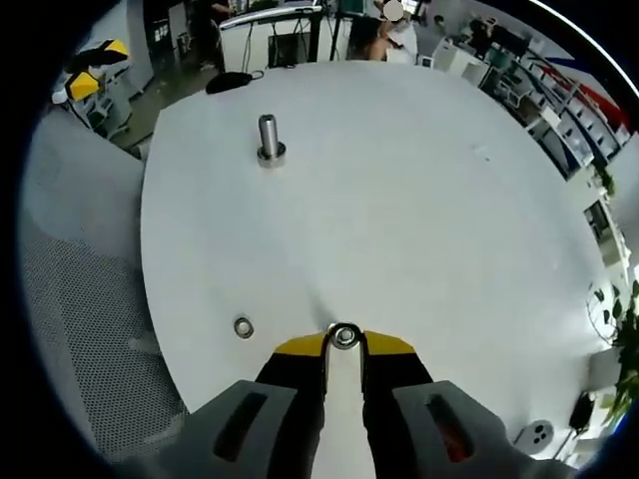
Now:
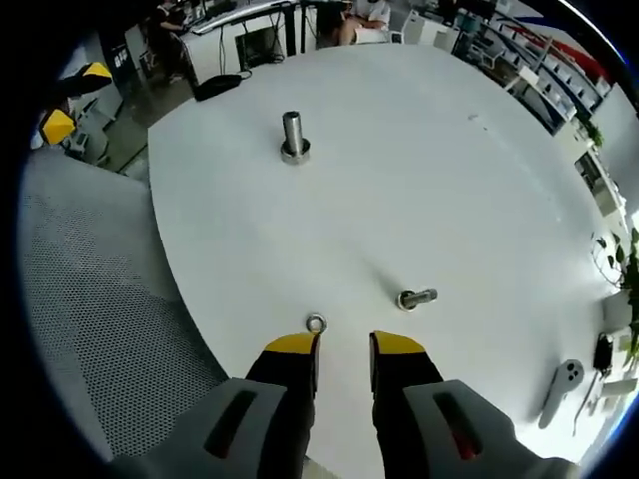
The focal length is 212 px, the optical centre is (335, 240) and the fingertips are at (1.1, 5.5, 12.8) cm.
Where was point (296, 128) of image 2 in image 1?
[271, 131]
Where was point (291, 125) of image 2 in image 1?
[266, 127]
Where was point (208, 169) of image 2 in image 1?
[194, 160]
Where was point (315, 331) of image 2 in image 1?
[241, 332]
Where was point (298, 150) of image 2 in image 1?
[272, 153]
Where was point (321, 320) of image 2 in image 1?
[249, 323]
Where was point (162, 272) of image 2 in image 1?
[134, 253]
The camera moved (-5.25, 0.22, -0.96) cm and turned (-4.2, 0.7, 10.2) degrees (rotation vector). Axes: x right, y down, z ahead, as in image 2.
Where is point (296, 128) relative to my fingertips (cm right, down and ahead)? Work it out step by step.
Match in image 1: (271, 131)
Lens distortion: too large to triangulate
Depth ≈ 20.0 cm
Right of the camera ≈ -4.2 cm
Down from the camera ≈ -11.9 cm
Offset = (right, down, depth) - fingertips = (-4.2, -11.9, 20.0) - (1.1, 5.5, 12.8) = (-5.3, -17.4, 7.2) cm
Is that point where the fingertips would close? no
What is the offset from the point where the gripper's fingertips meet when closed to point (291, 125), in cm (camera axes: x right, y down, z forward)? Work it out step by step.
Match in image 1: (266, 127)
Lens distortion: too large to triangulate
Depth ≈ 19.4 cm
Right of the camera ≈ -4.6 cm
Down from the camera ≈ -12.0 cm
Offset = (right, down, depth) - fingertips = (-4.6, -12.0, 19.4) - (1.1, 5.5, 12.8) = (-5.7, -17.5, 6.6) cm
Is that point where the fingertips would close? no
